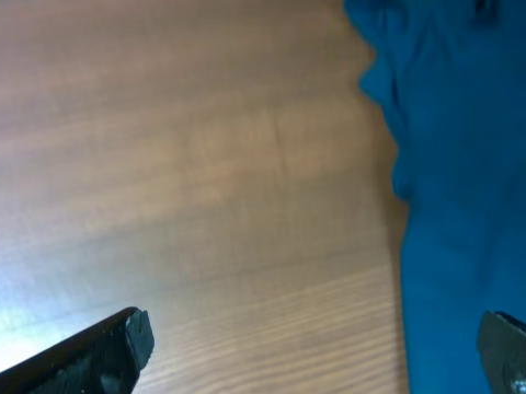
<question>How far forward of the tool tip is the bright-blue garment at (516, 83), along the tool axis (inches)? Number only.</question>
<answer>14.5</answer>
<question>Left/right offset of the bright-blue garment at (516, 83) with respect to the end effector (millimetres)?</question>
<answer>239 right</answer>
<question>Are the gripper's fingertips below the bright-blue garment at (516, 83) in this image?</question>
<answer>yes</answer>
